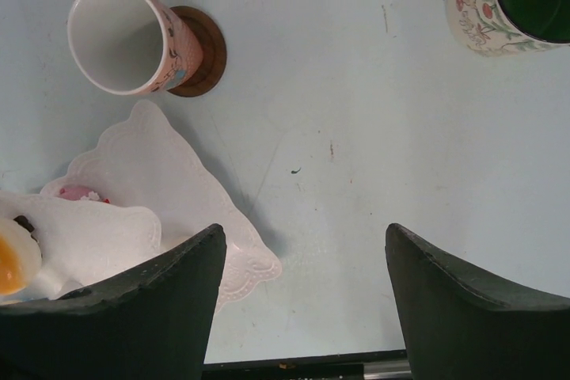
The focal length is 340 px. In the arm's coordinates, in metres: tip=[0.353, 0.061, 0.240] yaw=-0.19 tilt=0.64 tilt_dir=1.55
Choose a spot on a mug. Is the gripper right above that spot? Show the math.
Mug: at (499, 27)
Where the gripper would land: (332, 153)
Offset right in the picture ~ 0.124 m
Offset up in the picture ~ 0.106 m
Picture right, in the arm's axes = (cos(yaw), sin(yaw)) = (cos(-0.19), sin(-0.19)) = (0.982, -0.189)
Picture up, in the arm's axes = (-sin(yaw), cos(yaw)) = (0.189, 0.982)
Move = offset right * picture right + offset up * picture up = 0.124 * (0.982, -0.189) + 0.106 * (0.189, 0.982) = (0.142, 0.081) m
New position = tip + move = (0.353, 0.061) + (0.142, 0.081) = (0.495, 0.142) m
Distance to move = sqrt(0.142**2 + 0.081**2) = 0.163 m
Lined up (within 0.02 m)? 0.163 >= 0.02, so no
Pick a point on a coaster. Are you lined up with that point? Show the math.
Coaster: at (205, 78)
Where the gripper would land: (332, 153)
Offset right in the picture ~ -0.135 m
Offset up in the picture ~ 0.081 m
Picture right, in the arm's axes = (cos(yaw), sin(yaw)) = (cos(-0.19), sin(-0.19)) = (0.982, -0.189)
Picture up, in the arm's axes = (-sin(yaw), cos(yaw)) = (0.189, 0.982)
Move = offset right * picture right + offset up * picture up = -0.135 * (0.982, -0.189) + 0.081 * (0.189, 0.982) = (-0.117, 0.105) m
New position = tip + move = (0.353, 0.061) + (-0.117, 0.105) = (0.236, 0.166) m
Distance to move = sqrt((-0.117)**2 + 0.105**2) = 0.157 m
Lined up (within 0.02 m)? 0.157 >= 0.02, so no
